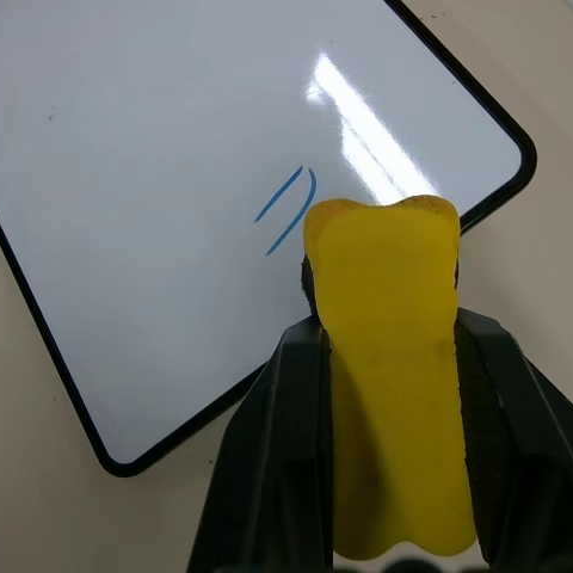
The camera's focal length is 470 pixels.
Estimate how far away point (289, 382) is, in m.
0.073
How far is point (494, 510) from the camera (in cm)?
6.9
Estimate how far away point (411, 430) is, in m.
0.085
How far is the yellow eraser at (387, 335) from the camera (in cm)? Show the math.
Actual span ≈ 6.4 cm
Opposite edges: (380, 205), (399, 541)
Apparent span = √((399 − 380)² + (541 − 205)²) = 337 px
Depth = focal length × actual span ÷ apparent span = 470 × 6.4 ÷ 337 = 8.9 cm
